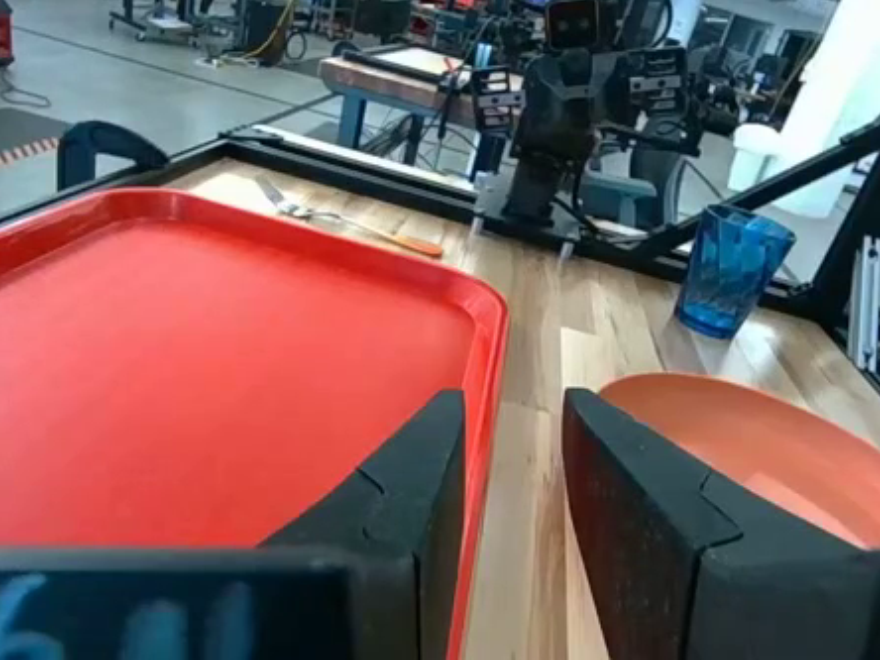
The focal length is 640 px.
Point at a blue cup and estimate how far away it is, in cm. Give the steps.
Location: (742, 244)
Endpoints: (712, 336), (752, 214)
Size in the image = √((752 − 712)² + (336 − 214)²) = 128 px
Real size ≈ 12.9 cm
Distance from the camera = focal length × real size / size in the image = 640 × 12.9 / 128 = 64.5 cm
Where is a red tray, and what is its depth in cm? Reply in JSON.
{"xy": [115, 381], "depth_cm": 35.7}
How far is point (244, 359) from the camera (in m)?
0.41
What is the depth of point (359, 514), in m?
0.06
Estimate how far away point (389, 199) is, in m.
0.76
